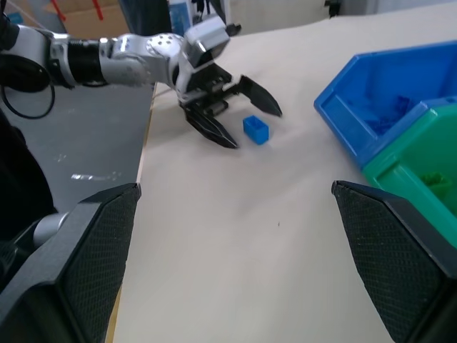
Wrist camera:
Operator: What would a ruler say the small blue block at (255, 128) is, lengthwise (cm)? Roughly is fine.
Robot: 4 cm.
